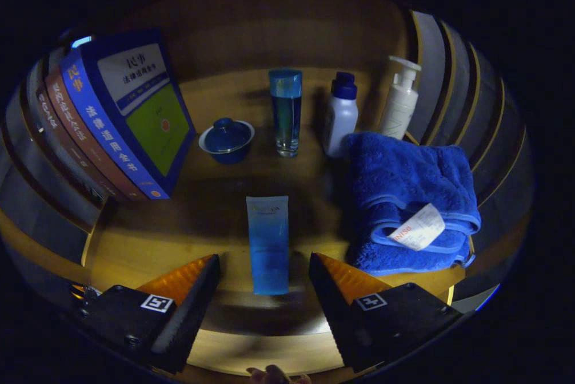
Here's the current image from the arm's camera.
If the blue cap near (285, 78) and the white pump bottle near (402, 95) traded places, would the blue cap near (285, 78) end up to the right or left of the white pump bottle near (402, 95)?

Right.

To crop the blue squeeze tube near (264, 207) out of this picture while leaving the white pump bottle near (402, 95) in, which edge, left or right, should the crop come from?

Left.

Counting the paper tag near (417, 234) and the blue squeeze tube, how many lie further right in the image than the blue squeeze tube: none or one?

One.

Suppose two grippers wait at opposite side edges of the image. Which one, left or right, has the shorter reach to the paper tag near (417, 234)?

Right.

